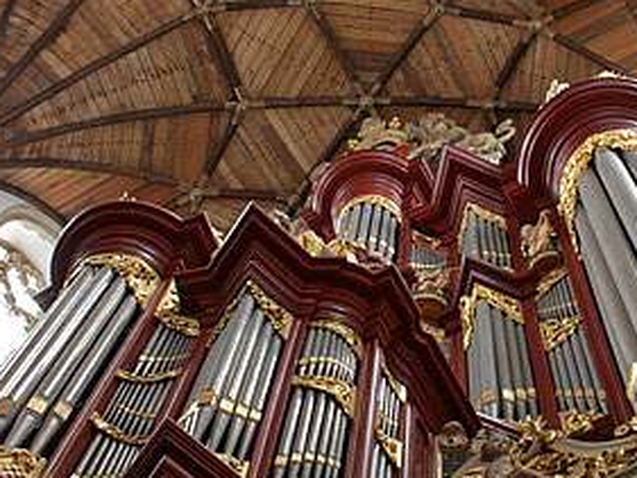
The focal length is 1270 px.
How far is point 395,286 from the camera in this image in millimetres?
7451

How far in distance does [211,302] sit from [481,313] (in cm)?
204

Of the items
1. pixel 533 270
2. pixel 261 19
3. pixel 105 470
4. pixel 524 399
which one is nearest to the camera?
pixel 105 470

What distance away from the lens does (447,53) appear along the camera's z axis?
15.6 metres

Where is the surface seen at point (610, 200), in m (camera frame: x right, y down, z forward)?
(2.05, -0.27, 8.72)

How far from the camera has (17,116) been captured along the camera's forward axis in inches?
568

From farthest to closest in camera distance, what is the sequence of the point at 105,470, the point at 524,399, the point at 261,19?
the point at 261,19
the point at 524,399
the point at 105,470

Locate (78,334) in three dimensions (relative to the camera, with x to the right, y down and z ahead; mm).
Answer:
(-1477, 586, 8171)

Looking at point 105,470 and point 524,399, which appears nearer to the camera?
point 105,470

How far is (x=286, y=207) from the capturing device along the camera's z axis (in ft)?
52.0

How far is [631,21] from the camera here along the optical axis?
14.8 m

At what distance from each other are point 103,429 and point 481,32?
9813 mm

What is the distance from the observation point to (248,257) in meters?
7.85

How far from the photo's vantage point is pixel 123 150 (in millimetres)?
15385

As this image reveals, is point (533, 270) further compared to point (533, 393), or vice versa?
point (533, 270)

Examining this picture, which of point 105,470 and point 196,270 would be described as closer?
point 105,470

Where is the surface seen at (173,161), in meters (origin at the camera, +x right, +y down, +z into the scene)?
(-1.74, -0.94, 15.69)

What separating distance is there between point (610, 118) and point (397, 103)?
234 inches

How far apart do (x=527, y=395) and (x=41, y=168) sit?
27.7 ft

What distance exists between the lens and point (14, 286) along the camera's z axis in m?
14.9

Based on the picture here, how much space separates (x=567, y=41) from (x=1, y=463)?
1053cm

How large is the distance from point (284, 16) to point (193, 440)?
1097 cm

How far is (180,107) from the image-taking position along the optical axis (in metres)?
15.5
